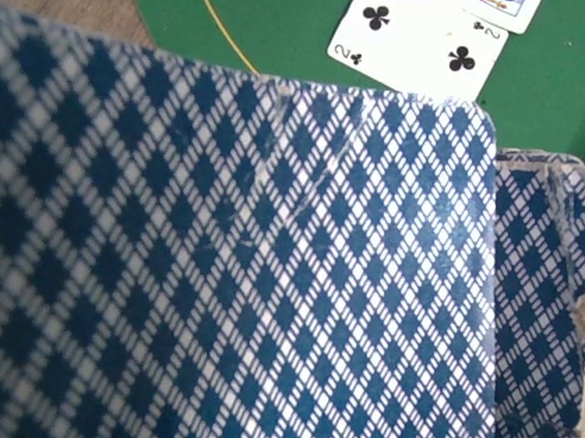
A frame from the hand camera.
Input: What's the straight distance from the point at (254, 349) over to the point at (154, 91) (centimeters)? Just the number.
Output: 2.5
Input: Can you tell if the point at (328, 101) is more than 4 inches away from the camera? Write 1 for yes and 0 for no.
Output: 0
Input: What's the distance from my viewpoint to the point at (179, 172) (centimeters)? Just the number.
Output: 4.8
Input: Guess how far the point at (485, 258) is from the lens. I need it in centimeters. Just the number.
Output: 6.0
